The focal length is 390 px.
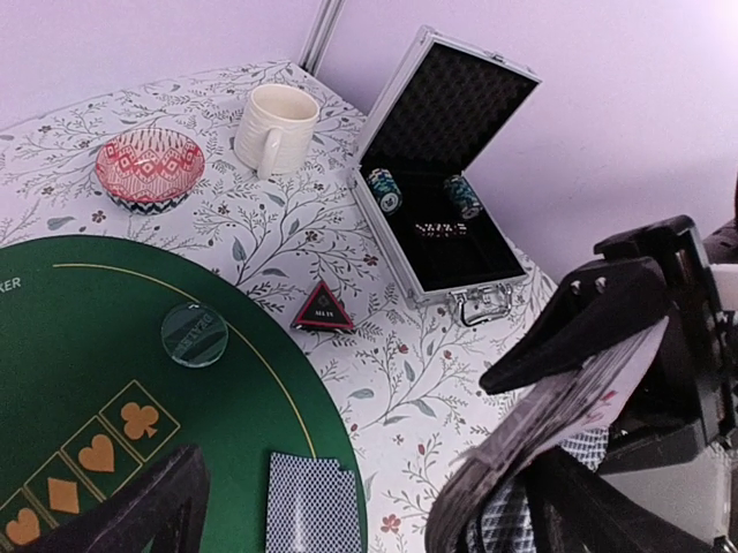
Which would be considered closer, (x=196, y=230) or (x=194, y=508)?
(x=194, y=508)

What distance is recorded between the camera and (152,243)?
0.358 metres

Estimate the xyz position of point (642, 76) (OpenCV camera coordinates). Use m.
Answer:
(0.405, -0.285, 0.426)

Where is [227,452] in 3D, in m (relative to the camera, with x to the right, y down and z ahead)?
(-0.109, 0.143, 0.276)

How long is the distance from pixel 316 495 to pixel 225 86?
600mm

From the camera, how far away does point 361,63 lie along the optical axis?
0.702m

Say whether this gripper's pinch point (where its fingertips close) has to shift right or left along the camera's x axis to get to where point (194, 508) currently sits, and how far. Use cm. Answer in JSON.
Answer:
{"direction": "left", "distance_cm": 4.5}

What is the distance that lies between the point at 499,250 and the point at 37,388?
22.35 inches

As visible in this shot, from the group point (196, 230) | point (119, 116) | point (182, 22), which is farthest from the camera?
point (182, 22)

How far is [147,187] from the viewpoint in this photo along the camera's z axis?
0.384m

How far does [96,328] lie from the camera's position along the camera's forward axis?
283 millimetres

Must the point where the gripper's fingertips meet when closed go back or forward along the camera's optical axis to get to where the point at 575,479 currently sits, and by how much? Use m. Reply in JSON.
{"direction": "back", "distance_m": 0.024}

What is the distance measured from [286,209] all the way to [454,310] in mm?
238

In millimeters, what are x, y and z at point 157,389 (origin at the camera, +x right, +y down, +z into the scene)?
(-170, 97, 280)

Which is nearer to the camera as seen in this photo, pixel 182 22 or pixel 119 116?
pixel 119 116

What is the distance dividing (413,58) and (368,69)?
0.361 m

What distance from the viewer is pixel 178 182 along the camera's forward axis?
39.7cm

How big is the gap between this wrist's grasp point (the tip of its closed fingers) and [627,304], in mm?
101

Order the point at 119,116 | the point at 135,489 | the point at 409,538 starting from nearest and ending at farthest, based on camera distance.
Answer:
the point at 135,489, the point at 409,538, the point at 119,116

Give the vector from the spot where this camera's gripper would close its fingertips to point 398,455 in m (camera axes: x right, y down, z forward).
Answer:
(0.030, 0.117, 0.238)

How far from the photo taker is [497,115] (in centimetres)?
52.6

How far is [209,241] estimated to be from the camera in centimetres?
39.0

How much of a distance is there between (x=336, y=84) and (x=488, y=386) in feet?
2.521

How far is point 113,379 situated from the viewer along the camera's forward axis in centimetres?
26.8

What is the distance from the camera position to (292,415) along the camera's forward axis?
316 millimetres

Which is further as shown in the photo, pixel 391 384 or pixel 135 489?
pixel 391 384

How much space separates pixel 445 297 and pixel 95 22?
580mm
